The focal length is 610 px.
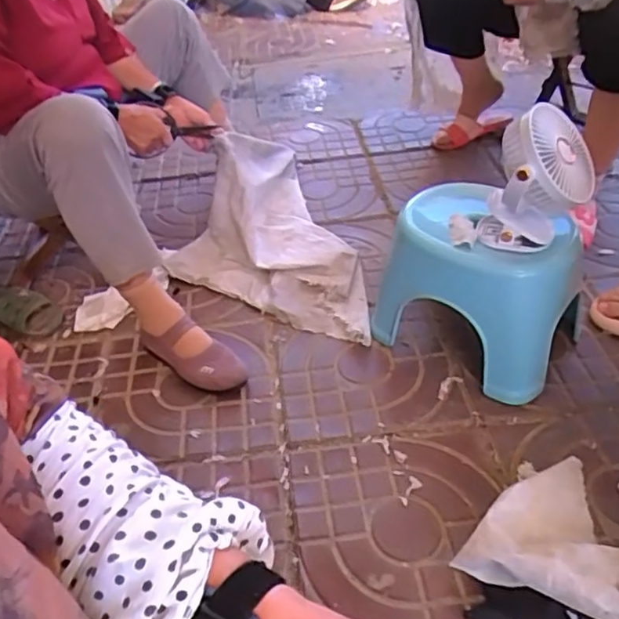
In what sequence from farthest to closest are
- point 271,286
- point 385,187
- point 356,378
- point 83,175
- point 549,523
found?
point 385,187 → point 271,286 → point 356,378 → point 83,175 → point 549,523

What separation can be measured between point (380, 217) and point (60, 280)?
747 mm

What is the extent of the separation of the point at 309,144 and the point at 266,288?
2.242 ft

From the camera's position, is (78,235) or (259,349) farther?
(259,349)

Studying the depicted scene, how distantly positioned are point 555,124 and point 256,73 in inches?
64.18

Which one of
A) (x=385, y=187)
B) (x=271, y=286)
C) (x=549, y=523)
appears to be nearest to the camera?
(x=549, y=523)

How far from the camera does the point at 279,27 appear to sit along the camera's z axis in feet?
8.602

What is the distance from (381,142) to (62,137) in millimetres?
1085

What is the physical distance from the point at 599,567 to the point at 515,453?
212 millimetres

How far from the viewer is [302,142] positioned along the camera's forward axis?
1.770 metres

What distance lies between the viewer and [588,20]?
4.036 ft

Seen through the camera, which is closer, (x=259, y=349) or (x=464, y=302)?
(x=464, y=302)

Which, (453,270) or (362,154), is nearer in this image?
(453,270)

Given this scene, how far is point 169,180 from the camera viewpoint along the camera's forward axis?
65.49 inches

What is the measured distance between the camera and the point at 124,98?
3.953 ft

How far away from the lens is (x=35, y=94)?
0.995 m

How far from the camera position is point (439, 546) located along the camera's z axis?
0.832 meters

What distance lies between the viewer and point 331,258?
125.9cm

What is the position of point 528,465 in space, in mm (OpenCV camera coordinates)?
(320, 227, 905)

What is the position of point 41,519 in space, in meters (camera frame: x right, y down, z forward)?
(-0.124, 0.097, 0.283)

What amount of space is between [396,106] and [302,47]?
736 mm

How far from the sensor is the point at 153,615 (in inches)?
10.75

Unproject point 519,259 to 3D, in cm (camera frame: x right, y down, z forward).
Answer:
(31.3, -7.5, 91.4)
